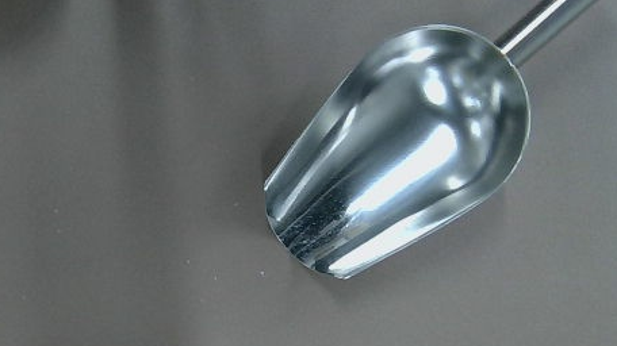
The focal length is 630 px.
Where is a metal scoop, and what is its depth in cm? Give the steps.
Position in the image: (399, 149)
Edge pixels: (408, 31), (526, 141)
Size in pixels = √((526 − 408)² + (141 − 31)²) = 161 px
Physical size ≈ 8.3 cm
Depth = focal length × physical size ÷ size in pixels = 630 × 8.3 ÷ 161 = 32.5 cm
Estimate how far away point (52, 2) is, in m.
0.367
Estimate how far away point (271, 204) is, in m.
0.357
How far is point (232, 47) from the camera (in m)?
0.363
